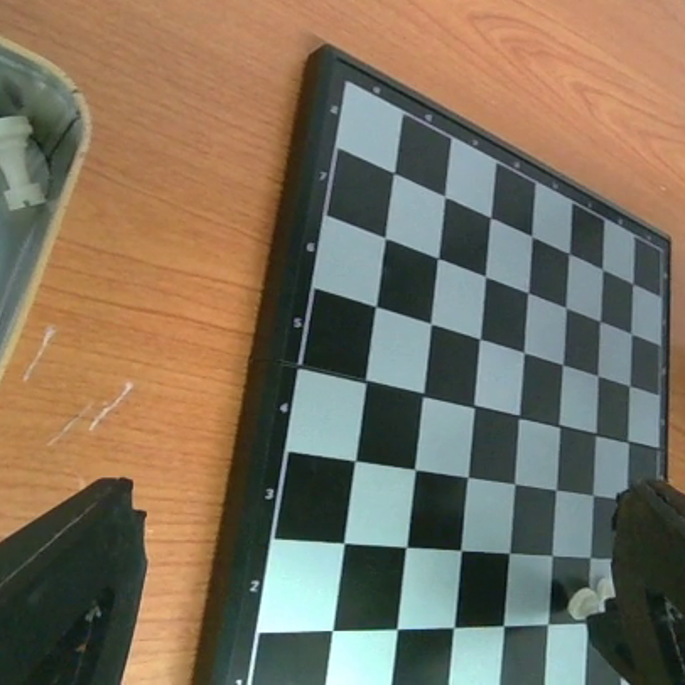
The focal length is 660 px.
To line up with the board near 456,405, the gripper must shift right.
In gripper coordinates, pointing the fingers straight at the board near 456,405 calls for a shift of 36 millimetres right and 107 millimetres down.
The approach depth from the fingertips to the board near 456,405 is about 180 millimetres.
